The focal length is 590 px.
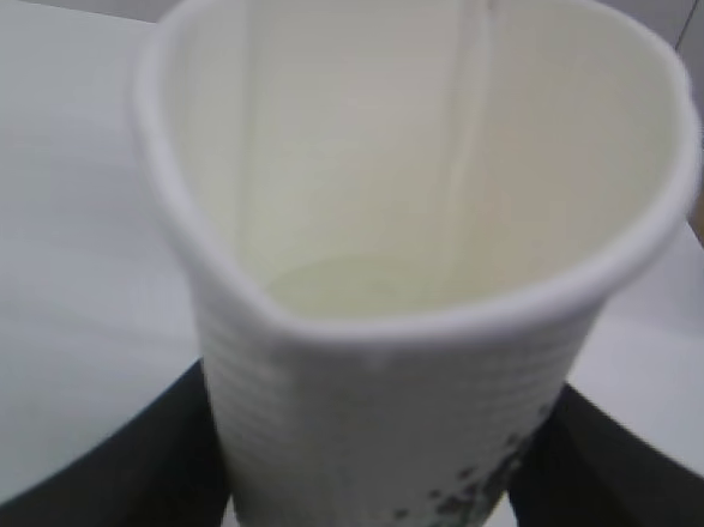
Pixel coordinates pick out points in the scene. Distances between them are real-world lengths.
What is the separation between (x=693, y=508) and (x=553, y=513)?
0.028m

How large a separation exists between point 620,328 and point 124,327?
0.618ft

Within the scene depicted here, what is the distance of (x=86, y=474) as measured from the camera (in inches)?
3.03

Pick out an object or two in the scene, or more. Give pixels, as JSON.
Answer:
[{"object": "cup", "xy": [416, 331]}]

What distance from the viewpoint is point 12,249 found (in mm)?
231

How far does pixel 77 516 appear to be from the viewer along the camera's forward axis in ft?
0.220

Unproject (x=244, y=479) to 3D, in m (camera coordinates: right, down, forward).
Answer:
(-0.016, 0.032, 0.089)

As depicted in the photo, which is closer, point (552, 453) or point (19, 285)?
point (552, 453)

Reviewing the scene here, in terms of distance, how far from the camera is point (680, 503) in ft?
0.228

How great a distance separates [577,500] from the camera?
0.275 ft

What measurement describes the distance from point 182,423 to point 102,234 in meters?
0.173

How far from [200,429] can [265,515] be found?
17 millimetres

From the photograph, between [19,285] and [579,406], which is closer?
[579,406]

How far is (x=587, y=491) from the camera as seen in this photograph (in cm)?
8.0

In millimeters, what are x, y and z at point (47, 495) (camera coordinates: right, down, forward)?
(-36, 27, 72)

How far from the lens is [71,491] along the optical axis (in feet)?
0.240

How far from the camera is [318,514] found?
0.080 meters

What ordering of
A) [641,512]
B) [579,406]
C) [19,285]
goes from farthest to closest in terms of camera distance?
[19,285], [579,406], [641,512]
